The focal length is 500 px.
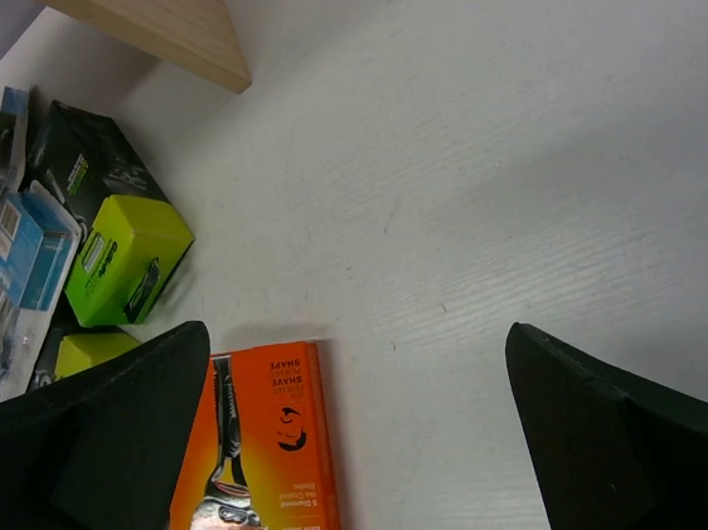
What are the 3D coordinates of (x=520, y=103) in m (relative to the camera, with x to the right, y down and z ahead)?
(0.086, -0.083, 0.254)

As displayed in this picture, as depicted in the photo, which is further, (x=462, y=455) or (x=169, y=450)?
(x=462, y=455)

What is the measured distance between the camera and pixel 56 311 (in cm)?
40.3

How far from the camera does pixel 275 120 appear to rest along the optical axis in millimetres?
352

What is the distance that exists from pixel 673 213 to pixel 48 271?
0.42 meters

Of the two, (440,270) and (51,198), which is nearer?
(440,270)

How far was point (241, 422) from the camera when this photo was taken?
298 millimetres

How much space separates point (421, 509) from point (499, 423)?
6.8 cm

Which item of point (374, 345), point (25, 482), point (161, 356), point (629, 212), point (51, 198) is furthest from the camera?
point (51, 198)

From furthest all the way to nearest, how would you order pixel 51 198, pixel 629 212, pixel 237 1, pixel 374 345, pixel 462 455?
pixel 51 198
pixel 237 1
pixel 374 345
pixel 462 455
pixel 629 212

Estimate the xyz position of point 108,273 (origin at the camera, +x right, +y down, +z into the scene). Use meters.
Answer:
(-0.181, 0.006, 0.367)

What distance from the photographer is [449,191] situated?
27.3 cm

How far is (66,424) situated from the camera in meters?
0.08

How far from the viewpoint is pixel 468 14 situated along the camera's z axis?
0.27 meters

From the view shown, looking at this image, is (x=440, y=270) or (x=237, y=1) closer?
(x=440, y=270)

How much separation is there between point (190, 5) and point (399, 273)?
0.24m

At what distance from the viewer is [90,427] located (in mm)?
86

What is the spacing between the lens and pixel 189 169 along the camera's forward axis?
0.40m

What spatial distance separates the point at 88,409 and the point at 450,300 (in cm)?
20.8

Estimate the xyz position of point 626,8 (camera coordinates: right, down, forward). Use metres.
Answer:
(0.128, -0.120, 0.228)

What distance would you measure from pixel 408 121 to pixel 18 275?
0.34m

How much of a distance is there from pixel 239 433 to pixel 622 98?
272mm

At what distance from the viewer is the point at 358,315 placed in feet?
0.99
